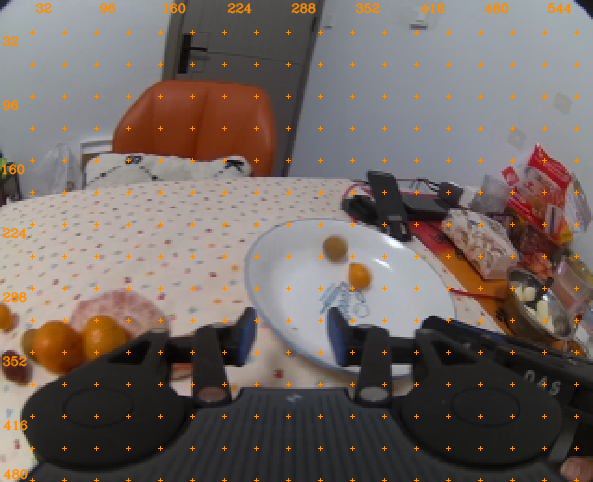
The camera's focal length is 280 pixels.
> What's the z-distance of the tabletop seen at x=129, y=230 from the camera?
About 0.305 m.
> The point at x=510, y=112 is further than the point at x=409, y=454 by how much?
The point at x=510, y=112 is farther by 0.527 m.
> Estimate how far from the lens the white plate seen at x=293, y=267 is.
About 0.289 m.
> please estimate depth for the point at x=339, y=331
Around 0.112 m.
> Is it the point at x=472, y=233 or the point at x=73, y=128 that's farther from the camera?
Probably the point at x=73, y=128.
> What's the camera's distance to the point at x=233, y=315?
Roughly 0.237 m from the viewpoint.
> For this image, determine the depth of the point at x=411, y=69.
Around 0.870 m.
